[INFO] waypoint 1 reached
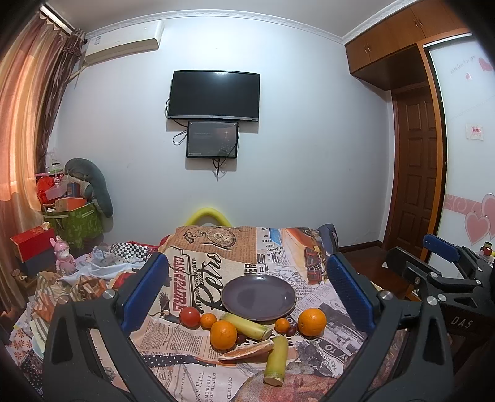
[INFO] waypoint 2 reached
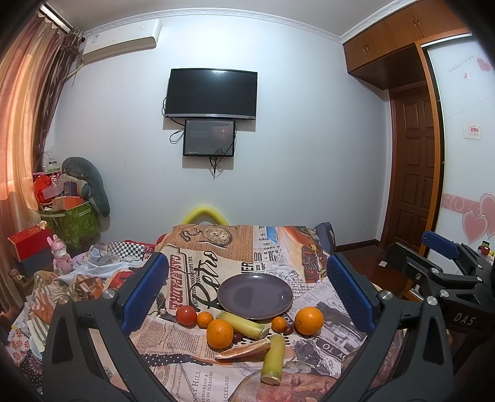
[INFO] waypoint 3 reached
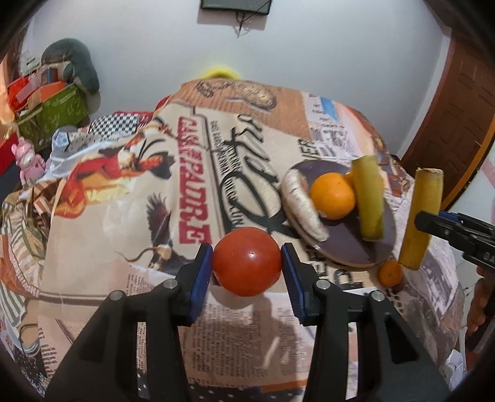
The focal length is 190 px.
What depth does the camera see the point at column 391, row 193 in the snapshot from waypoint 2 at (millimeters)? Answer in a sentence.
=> It's 1825 millimeters away.
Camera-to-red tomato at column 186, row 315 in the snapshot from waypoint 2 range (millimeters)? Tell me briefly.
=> Roughly 337 millimeters from the viewpoint.
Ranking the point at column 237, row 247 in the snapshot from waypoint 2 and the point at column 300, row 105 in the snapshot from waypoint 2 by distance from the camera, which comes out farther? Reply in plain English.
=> Probably the point at column 300, row 105 in the snapshot from waypoint 2.
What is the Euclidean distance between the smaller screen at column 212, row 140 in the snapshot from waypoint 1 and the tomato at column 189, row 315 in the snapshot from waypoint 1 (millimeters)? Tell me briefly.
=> Somewhere around 1271 millimeters.
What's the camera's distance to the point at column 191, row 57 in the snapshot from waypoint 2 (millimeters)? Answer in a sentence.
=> Its depth is about 1274 millimeters.
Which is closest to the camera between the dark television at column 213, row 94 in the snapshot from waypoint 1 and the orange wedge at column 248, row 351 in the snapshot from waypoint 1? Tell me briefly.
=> Closer: the orange wedge
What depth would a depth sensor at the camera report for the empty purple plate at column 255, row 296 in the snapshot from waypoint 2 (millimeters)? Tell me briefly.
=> Somewhere near 458 millimeters.
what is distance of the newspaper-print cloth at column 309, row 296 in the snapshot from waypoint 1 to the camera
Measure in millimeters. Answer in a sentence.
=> The camera is 459 millimeters from the newspaper-print cloth at column 309, row 296 in the snapshot from waypoint 1.
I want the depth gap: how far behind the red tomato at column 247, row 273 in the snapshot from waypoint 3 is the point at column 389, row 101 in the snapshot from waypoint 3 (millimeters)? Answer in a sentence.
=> It's 1133 millimeters farther away.
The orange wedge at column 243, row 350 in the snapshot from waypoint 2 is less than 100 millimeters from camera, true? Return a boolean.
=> false
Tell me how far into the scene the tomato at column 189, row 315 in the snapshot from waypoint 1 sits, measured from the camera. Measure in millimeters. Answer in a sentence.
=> It's about 340 millimeters away.
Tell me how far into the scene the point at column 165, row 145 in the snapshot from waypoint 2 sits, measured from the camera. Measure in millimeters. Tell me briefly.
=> Roughly 1394 millimeters from the viewpoint.
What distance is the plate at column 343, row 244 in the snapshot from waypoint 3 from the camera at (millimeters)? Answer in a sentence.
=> The depth is 214 millimeters.
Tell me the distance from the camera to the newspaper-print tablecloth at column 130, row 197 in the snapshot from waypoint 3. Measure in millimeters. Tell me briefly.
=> Depth: 180 millimeters.
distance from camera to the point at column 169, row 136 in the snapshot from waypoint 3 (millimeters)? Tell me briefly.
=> 274 millimeters, roughly.
